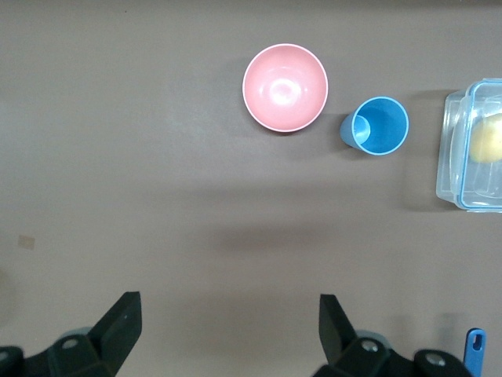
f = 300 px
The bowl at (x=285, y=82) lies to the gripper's right.
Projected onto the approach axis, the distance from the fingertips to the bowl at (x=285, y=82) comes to 37.4 centimeters.
